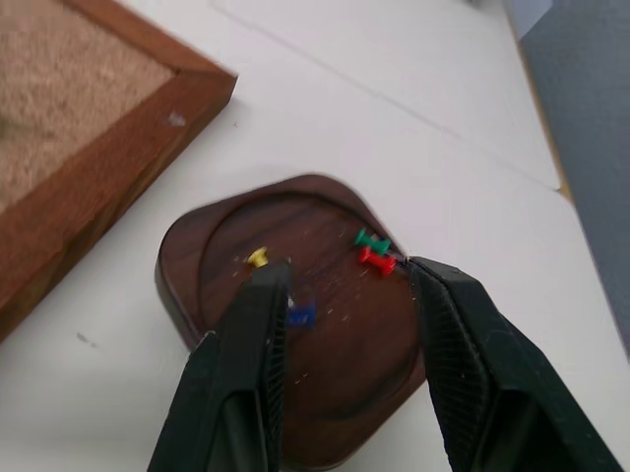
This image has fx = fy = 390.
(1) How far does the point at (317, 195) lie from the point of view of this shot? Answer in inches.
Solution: 6.3 in
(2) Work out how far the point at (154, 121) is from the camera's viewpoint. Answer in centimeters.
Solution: 14.1 cm
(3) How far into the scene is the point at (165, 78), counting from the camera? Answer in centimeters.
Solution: 15.9 cm
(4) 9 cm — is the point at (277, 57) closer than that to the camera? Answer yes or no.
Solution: No
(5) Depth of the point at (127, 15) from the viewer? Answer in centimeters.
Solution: 16.5 cm
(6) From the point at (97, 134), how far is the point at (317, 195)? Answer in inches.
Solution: 3.3 in
